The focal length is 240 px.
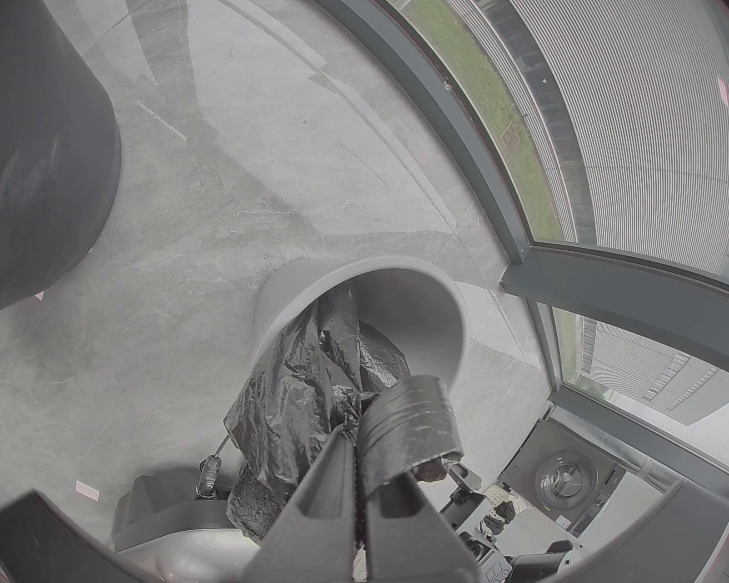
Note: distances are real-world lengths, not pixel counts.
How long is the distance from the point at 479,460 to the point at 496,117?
145.4 centimetres

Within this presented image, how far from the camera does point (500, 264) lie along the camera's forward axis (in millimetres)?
625

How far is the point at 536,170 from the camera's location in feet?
1.439

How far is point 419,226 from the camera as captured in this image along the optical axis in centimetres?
46.2

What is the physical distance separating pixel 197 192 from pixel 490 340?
815 millimetres

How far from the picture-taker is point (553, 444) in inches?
49.41

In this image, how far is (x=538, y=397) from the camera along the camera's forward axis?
3.958 feet

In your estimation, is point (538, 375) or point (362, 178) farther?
point (538, 375)

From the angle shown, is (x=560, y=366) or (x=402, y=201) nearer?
(x=402, y=201)

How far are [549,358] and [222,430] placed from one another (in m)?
1.382

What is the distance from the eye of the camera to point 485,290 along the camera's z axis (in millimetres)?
616

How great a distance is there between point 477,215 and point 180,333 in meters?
0.656

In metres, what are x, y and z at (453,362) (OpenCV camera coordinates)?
(0.101, 0.080, 0.251)

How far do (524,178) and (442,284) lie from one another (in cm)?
50.7

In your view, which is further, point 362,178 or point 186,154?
point 362,178

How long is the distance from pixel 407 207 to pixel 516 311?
58.3 cm

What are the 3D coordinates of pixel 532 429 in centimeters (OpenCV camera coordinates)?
(130.2, 103.6, 140.8)

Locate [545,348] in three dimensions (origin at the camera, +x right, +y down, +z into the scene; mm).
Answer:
(860, 261, 942)

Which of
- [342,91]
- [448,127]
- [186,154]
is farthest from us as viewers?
[448,127]

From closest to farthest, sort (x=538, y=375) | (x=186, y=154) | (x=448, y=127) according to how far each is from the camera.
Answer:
(x=186, y=154) < (x=448, y=127) < (x=538, y=375)

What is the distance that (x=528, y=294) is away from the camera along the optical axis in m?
0.589

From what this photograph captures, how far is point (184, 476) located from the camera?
284mm

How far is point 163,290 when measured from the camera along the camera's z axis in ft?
0.917
